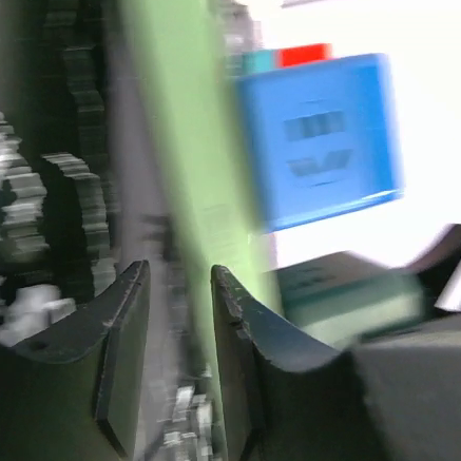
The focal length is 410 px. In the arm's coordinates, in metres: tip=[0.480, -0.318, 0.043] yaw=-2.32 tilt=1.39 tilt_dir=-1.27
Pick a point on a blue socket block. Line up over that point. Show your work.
Blue socket block: at (319, 125)
Spot straight below the gripper: (100, 277)
Gap right in the picture ≈ 0.013 m
Gap up in the picture ≈ 0.057 m
Picture right, in the arm's axes = (cos(yaw), sin(yaw)) = (cos(-2.32), sin(-2.32)) = (-0.681, -0.732)
Picture up, in the arm's axes = (-sin(yaw), cos(yaw)) = (0.732, -0.681)
Move = gap right · picture right + gap up · picture up = 0.013 · (-0.681, -0.732) + 0.057 · (0.732, -0.681) = (0.033, -0.048) m
Goal = tip + move = (0.480, -0.318) + (0.033, -0.048) = (0.513, -0.366) m
Length of the move = √(0.033² + (-0.048)²) = 0.058 m
Lined up before the move (within 0.02 m)? 0.058 ≥ 0.02, so no
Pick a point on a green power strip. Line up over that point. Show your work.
Green power strip: at (174, 33)
Spot straight below the gripper: (100, 277)
Gap right in the picture ≈ -0.024 m (as if seen from straight overhead; perspective puts the point's pixel right of the landing spot)
Gap up in the picture ≈ 0.080 m
Picture right, in the arm's axes = (cos(yaw), sin(yaw)) = (cos(-2.32), sin(-2.32)) = (-0.681, -0.732)
Picture up, in the arm's axes = (-sin(yaw), cos(yaw)) = (0.732, -0.681)
Move = gap right · picture right + gap up · picture up = -0.024 · (-0.681, -0.732) + 0.080 · (0.732, -0.681) = (0.075, -0.037) m
Goal = tip + move = (0.480, -0.318) + (0.075, -0.037) = (0.555, -0.355) m
Length of the move = √(0.075² + (-0.037)²) = 0.084 m
Lined up before the move (within 0.02 m)? 0.084 ≥ 0.02, so no
